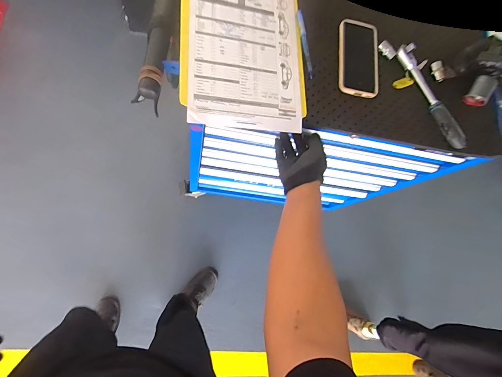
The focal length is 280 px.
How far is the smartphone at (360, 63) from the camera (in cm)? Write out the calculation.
Edges: (359, 21), (358, 97)
Physical span across the line of sight ~ 16.0 cm
Span in pixels = sqrt((359 - 358)**2 + (97 - 21)**2) = 76 px
Depth = focal length * physical span / span in pixels = 280 * 16.0 / 76 = 58.9 cm
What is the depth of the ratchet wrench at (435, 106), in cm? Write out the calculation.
Edges: (402, 45), (461, 149)
Physical span across the line of sight ~ 25.2 cm
Span in pixels = sqrt((461 - 402)**2 + (149 - 45)**2) = 120 px
Depth = focal length * physical span / span in pixels = 280 * 25.2 / 120 = 58.8 cm
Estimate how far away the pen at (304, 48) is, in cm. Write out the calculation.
Edges: (299, 9), (310, 79)
Physical span across the line of sight ~ 14.4 cm
Span in pixels = sqrt((310 - 299)**2 + (79 - 9)**2) = 71 px
Depth = focal length * physical span / span in pixels = 280 * 14.4 / 71 = 56.8 cm
